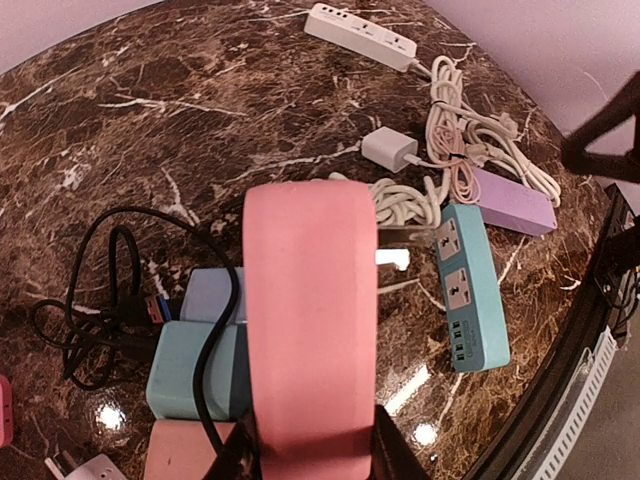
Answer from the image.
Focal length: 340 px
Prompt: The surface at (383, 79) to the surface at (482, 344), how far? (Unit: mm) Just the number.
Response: 349

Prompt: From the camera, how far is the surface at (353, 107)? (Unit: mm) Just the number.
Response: 384

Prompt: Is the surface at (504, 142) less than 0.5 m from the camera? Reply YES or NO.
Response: YES

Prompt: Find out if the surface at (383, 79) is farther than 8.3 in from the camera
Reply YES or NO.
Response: YES

